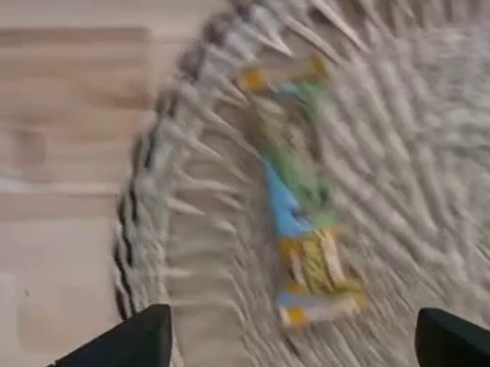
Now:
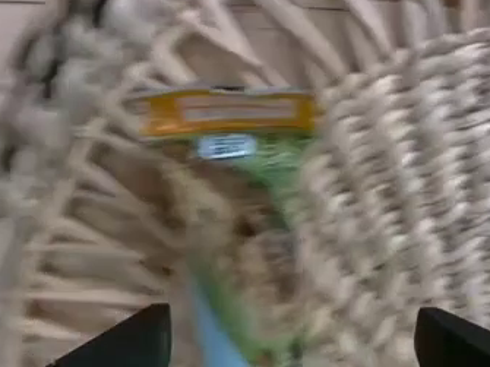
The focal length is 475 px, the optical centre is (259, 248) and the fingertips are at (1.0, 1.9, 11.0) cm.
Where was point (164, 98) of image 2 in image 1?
[252, 69]
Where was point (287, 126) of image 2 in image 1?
[310, 75]
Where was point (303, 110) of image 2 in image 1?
[318, 69]
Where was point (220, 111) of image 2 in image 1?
[278, 73]
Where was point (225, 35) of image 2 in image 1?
[281, 46]
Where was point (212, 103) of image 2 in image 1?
[275, 70]
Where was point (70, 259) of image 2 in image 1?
[200, 164]
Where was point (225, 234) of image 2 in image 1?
[282, 123]
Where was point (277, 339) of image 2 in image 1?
[313, 184]
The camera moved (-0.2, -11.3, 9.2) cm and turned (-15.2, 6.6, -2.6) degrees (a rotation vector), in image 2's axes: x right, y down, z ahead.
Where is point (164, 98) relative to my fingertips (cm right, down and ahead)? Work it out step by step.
Match in image 1: (252, 69)
Lens distortion: small
Corrected for the turn = (252, 69) rotated by (15.2, -6.6, 2.6) degrees = (204, -99)
Shift in y = -99 − 98 = -197 px
Pixels from centre = -99 − 248 = -347 px
Depth = (focal length × move down − pixels from centre × move ahead) ÷ shift = (475 × (-11.3) − (-347) × 9.2) ÷ (-197) = (-5367.5 − (-3192.4)) ÷ (-197) = -2175.1 ÷ (-197) = 11.0 cm
Right of the camera = (x − centre x) × depth ÷ focal length = (164 − 259) × 11.0 ÷ 475 = -2.2 cm
Down from the camera = (y − centre y) × depth ÷ focal length = (98 − 248) × 11.0 ÷ 475 = -3.5 cm
From the fingertips = (right, down, depth) − fingertips = (-2.2, -3.5, 11.0) − (1.0, 1.9, 11.0) = (-3.2, -5.4, 0.0) cm
Between the fingers? no
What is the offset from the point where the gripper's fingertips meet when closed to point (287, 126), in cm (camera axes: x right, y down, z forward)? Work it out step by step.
Match in image 1: (310, 75)
Lens distortion: small
Corrected for the turn = (310, 75) rotated by (15.2, -6.6, 2.6) degrees = (270, -83)
Shift in y = -83 − 126 = -209 px
Pixels from centre = -83 − 248 = -331 px
Depth = (focal length × move down − pixels from centre × move ahead) ÷ shift = (475 × (-11.3) − (-331) × 9.2) ÷ (-209) = (-5367.5 − (-3045.2)) ÷ (-209) = -2322.3 ÷ (-209) = 11.1 cm
Right of the camera = (x − centre x) × depth ÷ focal length = (287 − 259) × 11.1 ÷ 475 = 0.7 cm
Down from the camera = (y − centre y) × depth ÷ focal length = (126 − 248) × 11.1 ÷ 475 = -2.9 cm
From the fingertips = (right, down, depth) − fingertips = (0.7, -2.9, 11.1) − (1.0, 1.9, 11.0) = (-0.3, -4.8, 0.1) cm
Between the fingers? no
